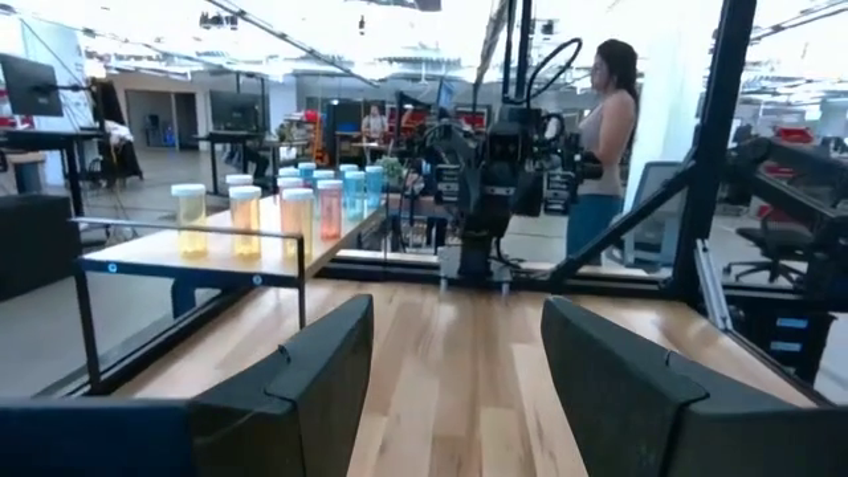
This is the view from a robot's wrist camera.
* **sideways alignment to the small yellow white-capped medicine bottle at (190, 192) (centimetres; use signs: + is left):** 21.6
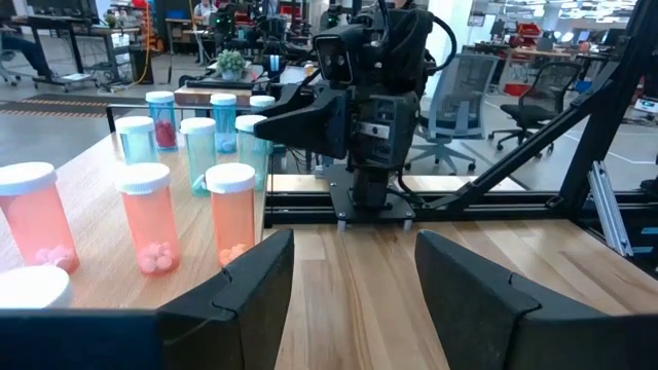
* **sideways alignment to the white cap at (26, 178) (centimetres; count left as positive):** 16.1
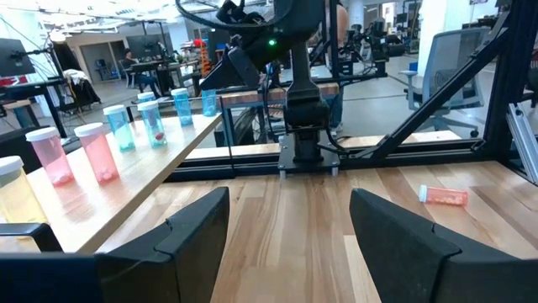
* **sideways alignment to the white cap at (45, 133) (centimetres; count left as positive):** 24.8
